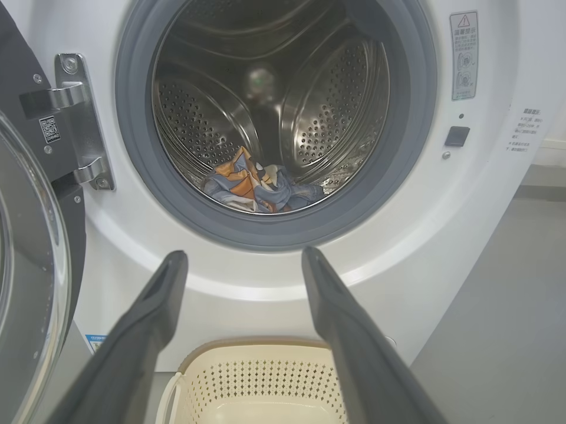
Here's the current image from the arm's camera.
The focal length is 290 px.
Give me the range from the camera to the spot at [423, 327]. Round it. 49cm
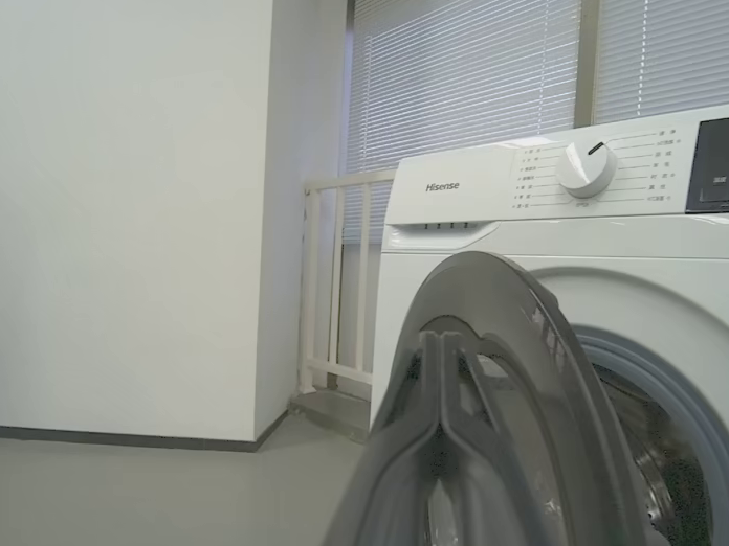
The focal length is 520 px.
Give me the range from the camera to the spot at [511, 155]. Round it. 46cm
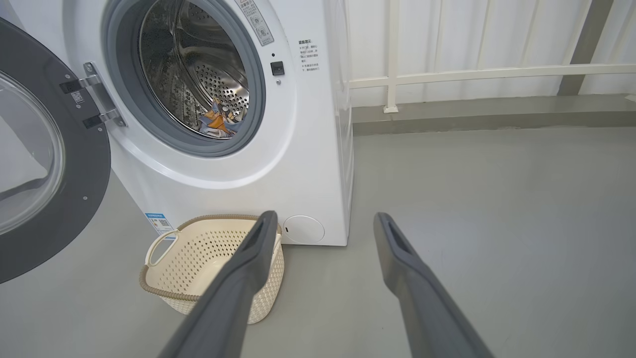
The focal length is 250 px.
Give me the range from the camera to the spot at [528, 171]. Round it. 83cm
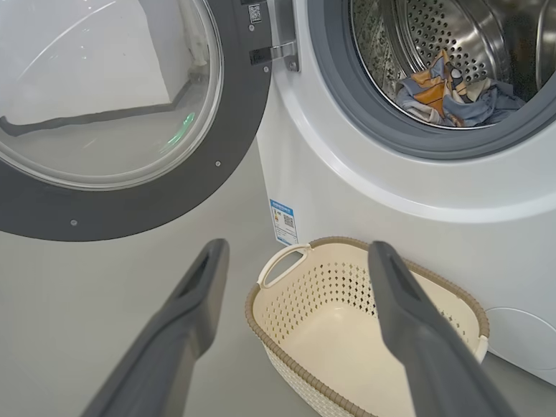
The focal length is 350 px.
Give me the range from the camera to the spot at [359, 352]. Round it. 55cm
